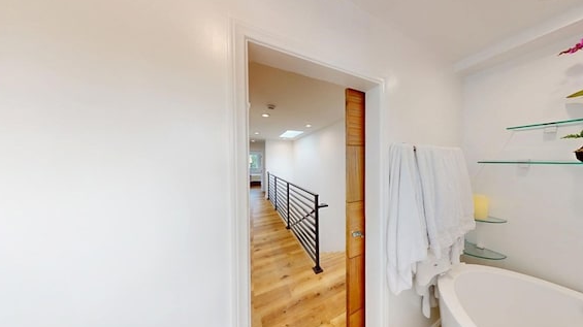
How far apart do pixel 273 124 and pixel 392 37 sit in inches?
112

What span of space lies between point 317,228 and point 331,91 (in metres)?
1.73

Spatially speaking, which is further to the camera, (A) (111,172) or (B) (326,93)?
(B) (326,93)

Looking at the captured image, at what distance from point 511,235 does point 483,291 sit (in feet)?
1.75

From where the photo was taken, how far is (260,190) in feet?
30.0

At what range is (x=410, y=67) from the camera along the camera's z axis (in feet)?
4.36

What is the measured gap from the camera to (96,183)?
632mm

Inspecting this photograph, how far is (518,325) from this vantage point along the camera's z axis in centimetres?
121

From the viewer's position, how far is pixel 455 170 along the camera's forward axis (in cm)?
132

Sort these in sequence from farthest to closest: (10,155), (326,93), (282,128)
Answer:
(282,128), (326,93), (10,155)

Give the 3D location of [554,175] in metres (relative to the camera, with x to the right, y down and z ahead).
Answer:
(1.84, 0.09, 1.22)

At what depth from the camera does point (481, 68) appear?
60.0 inches

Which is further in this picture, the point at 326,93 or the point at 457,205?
the point at 326,93

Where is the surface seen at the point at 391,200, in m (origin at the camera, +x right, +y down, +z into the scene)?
(0.66, 0.24, 1.22)

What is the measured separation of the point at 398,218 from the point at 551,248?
1186 mm

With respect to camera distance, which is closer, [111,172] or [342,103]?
[111,172]

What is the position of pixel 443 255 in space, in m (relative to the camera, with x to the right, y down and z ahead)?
(1.08, 0.64, 1.29)

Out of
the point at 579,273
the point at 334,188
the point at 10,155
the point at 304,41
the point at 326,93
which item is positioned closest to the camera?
the point at 10,155

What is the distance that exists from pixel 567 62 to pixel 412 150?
118cm

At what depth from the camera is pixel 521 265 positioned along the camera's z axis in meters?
1.39

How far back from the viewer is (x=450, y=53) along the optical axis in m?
1.46

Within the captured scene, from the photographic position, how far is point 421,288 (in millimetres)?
1338

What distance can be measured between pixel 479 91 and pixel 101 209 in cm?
255
